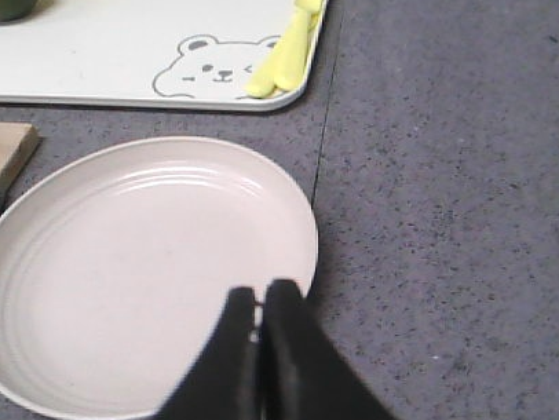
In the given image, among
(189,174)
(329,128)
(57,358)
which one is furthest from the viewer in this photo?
(329,128)

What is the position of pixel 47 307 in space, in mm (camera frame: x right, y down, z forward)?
(-132, 55, 390)

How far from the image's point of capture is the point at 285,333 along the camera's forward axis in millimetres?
95

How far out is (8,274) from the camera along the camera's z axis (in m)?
0.397

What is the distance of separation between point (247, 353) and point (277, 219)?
1.042 feet

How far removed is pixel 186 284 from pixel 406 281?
12.4 centimetres

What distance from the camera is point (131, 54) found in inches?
22.49

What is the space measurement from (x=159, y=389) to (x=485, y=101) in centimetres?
30.0

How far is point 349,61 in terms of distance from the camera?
0.535 metres

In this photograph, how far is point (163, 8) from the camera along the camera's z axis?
62.2cm

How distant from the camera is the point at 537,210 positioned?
410 millimetres

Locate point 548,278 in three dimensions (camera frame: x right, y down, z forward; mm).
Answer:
(144, 36, 376)

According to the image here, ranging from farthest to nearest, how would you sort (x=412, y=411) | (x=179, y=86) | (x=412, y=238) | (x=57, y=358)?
(x=179, y=86)
(x=412, y=238)
(x=57, y=358)
(x=412, y=411)

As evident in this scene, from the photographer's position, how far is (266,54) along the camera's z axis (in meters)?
0.549

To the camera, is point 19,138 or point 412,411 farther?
point 19,138

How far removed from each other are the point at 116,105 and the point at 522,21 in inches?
13.22

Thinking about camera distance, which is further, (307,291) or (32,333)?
(32,333)

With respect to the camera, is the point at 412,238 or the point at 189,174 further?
the point at 189,174

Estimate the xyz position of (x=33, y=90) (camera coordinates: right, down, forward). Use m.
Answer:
(-0.202, -0.098, 0.546)

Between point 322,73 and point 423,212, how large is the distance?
6.49 inches

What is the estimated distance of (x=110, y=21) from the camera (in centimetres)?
61.5

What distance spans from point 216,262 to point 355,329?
0.298ft

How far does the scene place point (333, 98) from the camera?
505 millimetres
